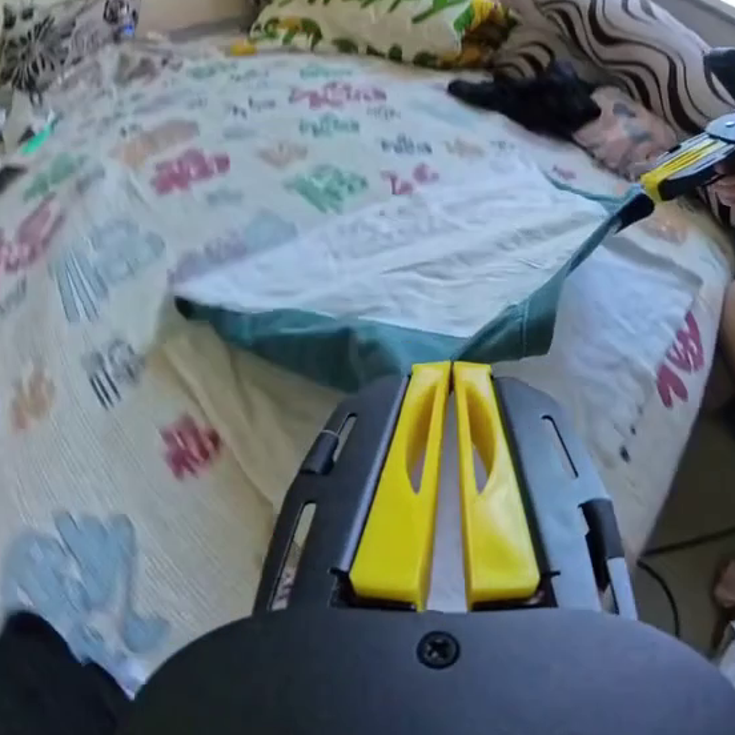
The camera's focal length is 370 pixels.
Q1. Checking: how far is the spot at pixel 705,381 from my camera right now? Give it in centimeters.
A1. 34.4 cm.

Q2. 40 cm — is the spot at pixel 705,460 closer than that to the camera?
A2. No.

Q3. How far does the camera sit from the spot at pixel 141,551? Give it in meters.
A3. 0.232 m.

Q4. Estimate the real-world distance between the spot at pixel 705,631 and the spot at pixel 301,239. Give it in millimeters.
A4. 1171 mm.

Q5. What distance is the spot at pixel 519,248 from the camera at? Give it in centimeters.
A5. 41.3 cm.

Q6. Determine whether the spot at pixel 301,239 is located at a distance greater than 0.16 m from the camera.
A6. Yes.

